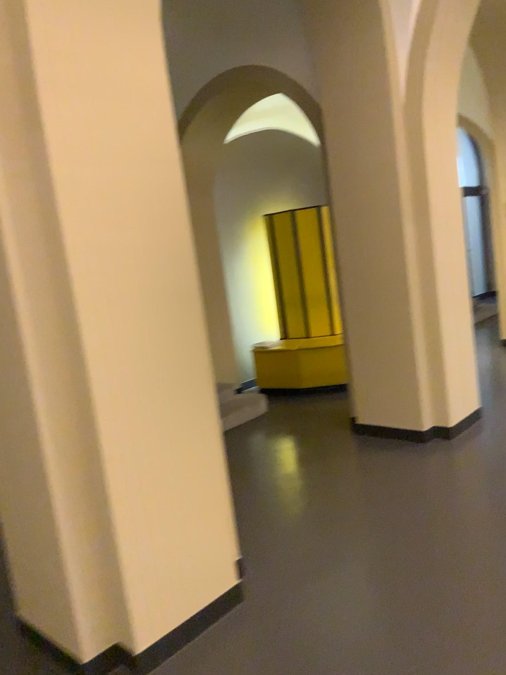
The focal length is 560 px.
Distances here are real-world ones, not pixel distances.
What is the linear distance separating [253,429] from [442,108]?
2.89m

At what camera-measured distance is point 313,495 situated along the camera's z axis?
132 inches

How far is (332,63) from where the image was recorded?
12.9ft

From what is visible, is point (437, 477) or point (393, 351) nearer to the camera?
point (437, 477)

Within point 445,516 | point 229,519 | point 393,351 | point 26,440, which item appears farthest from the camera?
point 393,351

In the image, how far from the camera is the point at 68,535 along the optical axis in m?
2.01

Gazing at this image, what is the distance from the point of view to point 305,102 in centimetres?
439

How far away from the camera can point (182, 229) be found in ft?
7.26

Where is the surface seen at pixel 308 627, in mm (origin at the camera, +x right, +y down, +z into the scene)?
(219, 1153, 2180)

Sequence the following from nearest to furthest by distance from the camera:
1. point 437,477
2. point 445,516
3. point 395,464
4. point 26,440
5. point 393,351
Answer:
point 26,440, point 445,516, point 437,477, point 395,464, point 393,351

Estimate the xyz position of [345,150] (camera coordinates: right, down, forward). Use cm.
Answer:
(66, -128, 399)

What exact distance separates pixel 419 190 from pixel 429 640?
2.76 meters

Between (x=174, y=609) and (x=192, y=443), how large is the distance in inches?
24.5

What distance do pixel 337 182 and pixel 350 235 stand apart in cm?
39

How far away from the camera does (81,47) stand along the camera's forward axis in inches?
74.6

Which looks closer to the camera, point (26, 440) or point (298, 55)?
point (26, 440)

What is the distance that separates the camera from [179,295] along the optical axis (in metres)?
2.20

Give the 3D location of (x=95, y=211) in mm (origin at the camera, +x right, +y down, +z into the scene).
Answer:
(-539, -409, 1933)

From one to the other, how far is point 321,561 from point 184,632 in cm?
75

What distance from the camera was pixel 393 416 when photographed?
4.14m

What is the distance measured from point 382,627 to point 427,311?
2298 mm

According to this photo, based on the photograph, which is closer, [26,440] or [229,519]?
[26,440]

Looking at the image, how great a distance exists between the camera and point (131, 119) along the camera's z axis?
2.04 metres
